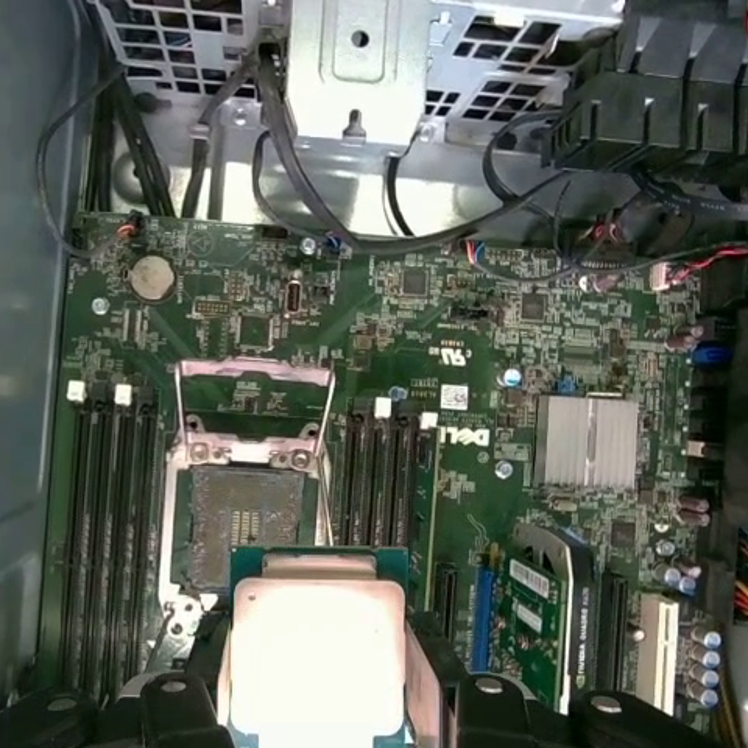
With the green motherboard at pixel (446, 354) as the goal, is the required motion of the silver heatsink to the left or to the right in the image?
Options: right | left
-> left
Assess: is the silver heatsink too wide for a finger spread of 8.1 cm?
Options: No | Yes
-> No
